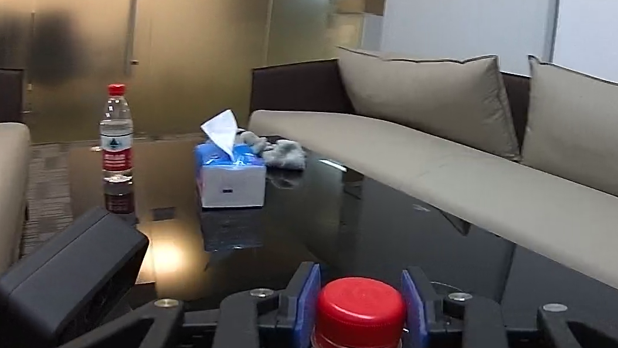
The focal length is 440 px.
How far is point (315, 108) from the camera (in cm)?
209.3
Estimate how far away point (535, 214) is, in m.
0.98
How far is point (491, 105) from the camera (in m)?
1.52
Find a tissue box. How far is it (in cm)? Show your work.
Position in the image: (228, 182)
Endpoints: (196, 175), (265, 173)
Apparent size = sqrt((265 - 196)^2 + (175 - 173)^2) = 69 px
Physical size ≈ 11.5 cm
Distance = focal length * physical size / apparent size = 440 * 11.5 / 69 = 73.3 cm
